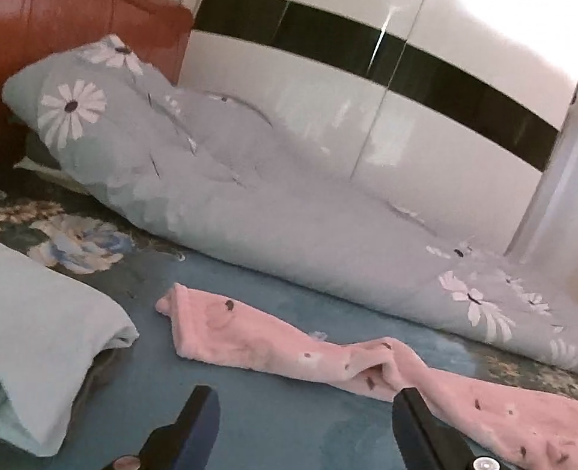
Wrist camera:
In the comparison between the surface at column 493, row 85 and the surface at column 285, row 229, the closer to the camera is the surface at column 285, row 229.
Looking through the camera, the surface at column 179, row 49 is about 1.47 m away.
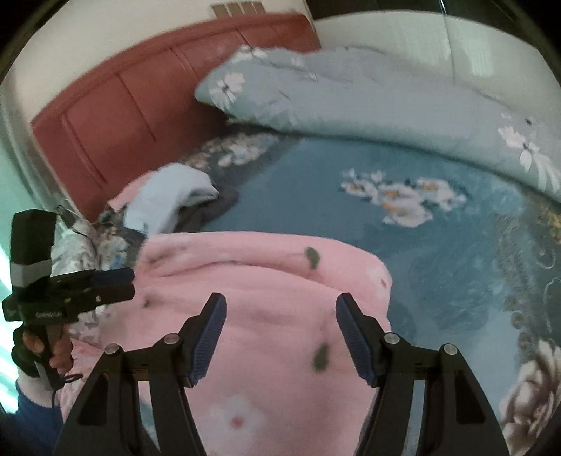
In the comparison between the surface at column 240, row 236 and the surface at column 214, row 303, the closer to the camera is the surface at column 214, row 303.
Looking through the camera, the surface at column 125, row 225 is about 0.41 m away.
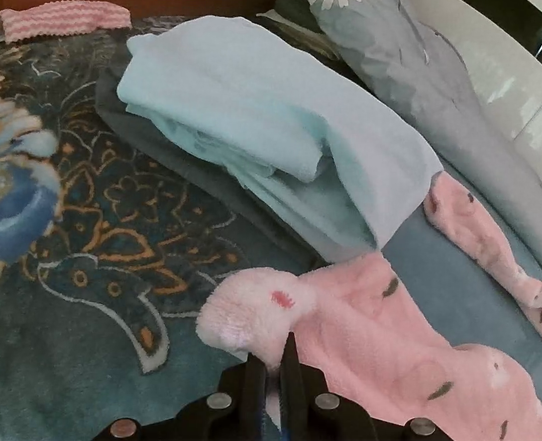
In the comparison between the surface at column 328, row 28 and the surface at column 474, row 78, the closer to the camera is the surface at column 328, row 28.
Looking through the camera, the surface at column 133, row 299 is about 0.14 m away.
